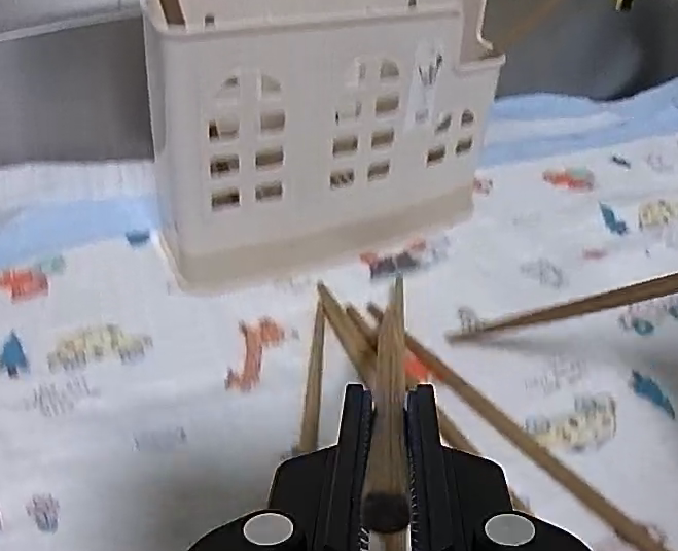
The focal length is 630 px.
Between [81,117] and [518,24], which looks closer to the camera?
[81,117]

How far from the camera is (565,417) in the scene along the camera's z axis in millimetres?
275

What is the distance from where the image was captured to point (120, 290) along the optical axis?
0.322 meters

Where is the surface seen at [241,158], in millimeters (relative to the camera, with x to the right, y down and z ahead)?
(-46, -54, 292)

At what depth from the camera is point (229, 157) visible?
0.948ft

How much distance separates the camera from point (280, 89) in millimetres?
274

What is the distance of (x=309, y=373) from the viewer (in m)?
0.288

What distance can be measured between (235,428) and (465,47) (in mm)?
251

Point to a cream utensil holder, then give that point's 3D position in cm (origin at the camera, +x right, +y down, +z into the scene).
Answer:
(321, 135), at (-0.9, -6.7, 30.1)

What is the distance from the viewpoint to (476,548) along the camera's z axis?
77 millimetres

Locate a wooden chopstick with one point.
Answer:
(388,392)

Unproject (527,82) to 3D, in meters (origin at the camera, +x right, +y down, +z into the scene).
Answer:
(0.167, -0.172, 0.533)

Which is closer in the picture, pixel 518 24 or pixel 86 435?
pixel 86 435

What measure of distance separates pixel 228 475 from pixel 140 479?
3.6cm

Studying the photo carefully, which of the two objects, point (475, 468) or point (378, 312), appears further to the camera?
point (378, 312)

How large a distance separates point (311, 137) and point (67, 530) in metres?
0.206

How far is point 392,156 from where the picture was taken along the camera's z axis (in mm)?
330

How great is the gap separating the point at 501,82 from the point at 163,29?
0.358 meters

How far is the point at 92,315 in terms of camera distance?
306mm
